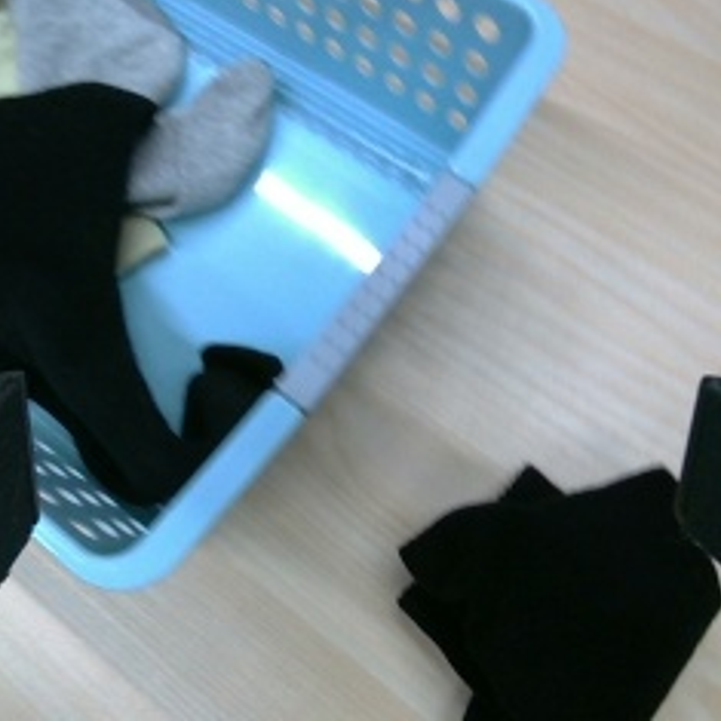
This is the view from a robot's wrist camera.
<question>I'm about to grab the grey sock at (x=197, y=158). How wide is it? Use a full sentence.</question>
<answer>The real width of the grey sock at (x=197, y=158) is roughly 4.2 centimetres.</answer>
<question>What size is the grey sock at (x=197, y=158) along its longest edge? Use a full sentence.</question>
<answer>Judging from the image, the grey sock at (x=197, y=158) is about 7.6 centimetres long.</answer>
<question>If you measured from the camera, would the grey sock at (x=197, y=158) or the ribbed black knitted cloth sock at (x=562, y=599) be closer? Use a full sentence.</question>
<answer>Between the grey sock at (x=197, y=158) and the ribbed black knitted cloth sock at (x=562, y=599), the one that comes first in depth is the ribbed black knitted cloth sock.</answer>
